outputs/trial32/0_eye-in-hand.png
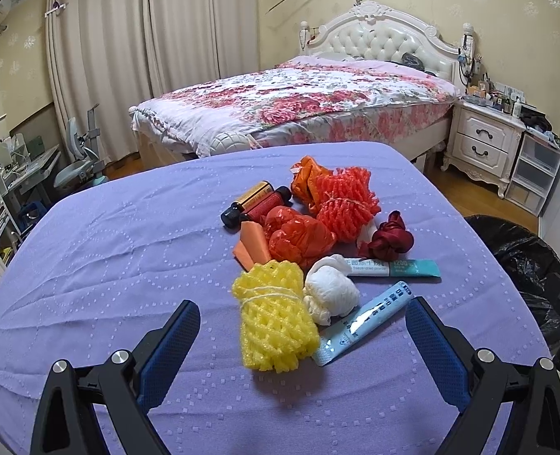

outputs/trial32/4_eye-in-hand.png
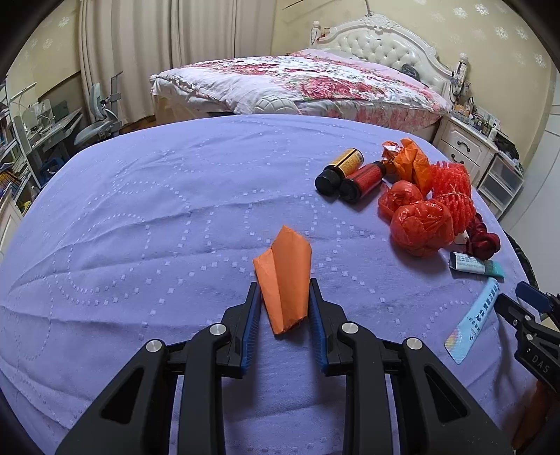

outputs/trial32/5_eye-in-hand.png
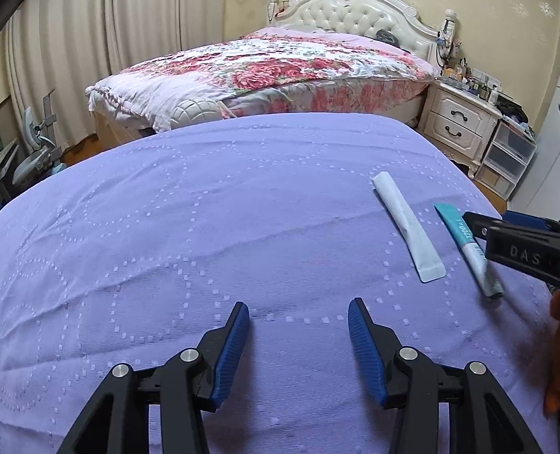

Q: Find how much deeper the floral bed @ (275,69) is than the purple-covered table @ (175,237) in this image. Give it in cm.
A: 36.0
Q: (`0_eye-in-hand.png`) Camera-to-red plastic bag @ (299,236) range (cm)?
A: 19.7
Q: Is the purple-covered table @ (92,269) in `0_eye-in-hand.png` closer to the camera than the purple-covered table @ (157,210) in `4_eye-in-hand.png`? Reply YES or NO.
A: NO.
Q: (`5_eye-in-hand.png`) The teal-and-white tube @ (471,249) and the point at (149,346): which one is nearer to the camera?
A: point at (149,346)
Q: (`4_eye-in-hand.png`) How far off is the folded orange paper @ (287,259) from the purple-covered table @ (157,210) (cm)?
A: 12.9
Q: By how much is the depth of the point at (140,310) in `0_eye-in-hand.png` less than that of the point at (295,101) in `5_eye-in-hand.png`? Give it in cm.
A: 34.4
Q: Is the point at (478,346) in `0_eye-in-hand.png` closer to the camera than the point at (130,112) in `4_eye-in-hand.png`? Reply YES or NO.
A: YES.
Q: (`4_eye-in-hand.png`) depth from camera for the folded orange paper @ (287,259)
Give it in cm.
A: 11.5
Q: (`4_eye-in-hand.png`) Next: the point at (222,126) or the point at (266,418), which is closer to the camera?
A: point at (266,418)
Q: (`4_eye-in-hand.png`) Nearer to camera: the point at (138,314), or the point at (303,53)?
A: point at (138,314)
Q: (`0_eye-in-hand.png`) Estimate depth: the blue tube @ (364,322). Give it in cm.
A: 16.1
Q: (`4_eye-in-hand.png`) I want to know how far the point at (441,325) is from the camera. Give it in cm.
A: 11.2
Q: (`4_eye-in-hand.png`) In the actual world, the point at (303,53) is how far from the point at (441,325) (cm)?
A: 258.4
